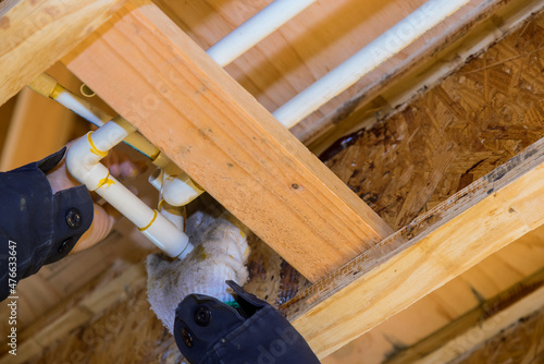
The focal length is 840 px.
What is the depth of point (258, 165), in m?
0.682
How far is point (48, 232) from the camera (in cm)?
75.8
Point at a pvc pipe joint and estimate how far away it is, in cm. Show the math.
Position in the image: (118, 191)
Endpoints: (81, 137), (181, 258)
Size in pixels = √((181 − 81)² + (258 − 137)²) = 157 px
Physical size ≈ 14.5 cm
Depth = focal length × physical size / size in pixels = 840 × 14.5 / 157 = 77.6 cm
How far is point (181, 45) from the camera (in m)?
0.657
